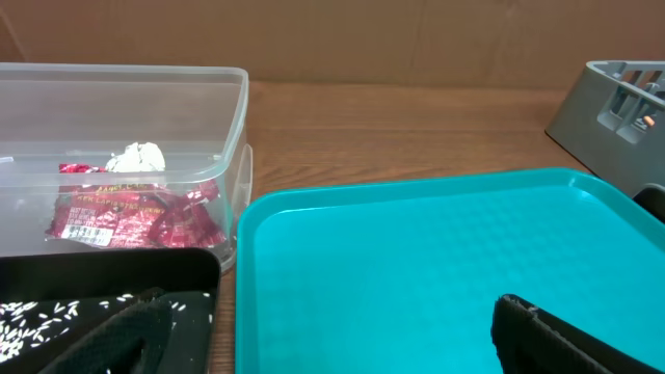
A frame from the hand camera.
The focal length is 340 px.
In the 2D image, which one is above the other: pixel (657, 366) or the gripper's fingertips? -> the gripper's fingertips
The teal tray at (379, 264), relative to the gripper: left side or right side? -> right
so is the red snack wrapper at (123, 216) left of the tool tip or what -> yes
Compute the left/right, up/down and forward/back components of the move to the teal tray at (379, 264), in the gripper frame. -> right: 4.0 cm, down: 11.6 cm and forward: 16.3 cm
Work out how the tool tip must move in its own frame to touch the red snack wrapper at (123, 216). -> left: 14.2 cm, down: 4.5 cm and forward: 12.5 cm
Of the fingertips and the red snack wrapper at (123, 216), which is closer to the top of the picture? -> the red snack wrapper at (123, 216)
